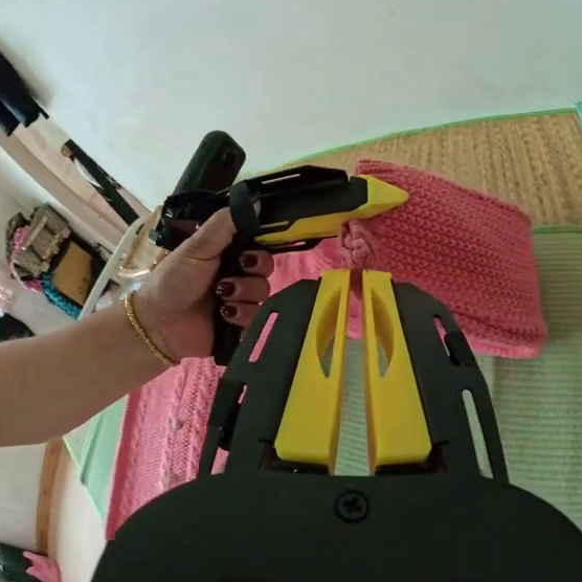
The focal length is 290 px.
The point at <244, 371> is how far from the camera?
8.3 cm from the camera.
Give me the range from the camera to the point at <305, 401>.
It's about 7.3 cm away.
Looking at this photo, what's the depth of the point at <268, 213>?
Around 17.2 cm.
